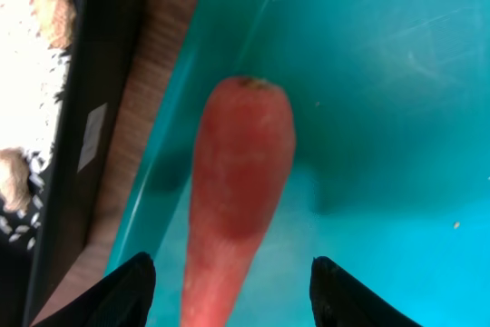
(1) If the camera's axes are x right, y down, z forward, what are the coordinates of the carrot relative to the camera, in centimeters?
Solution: (0.3, -0.7, 7.8)
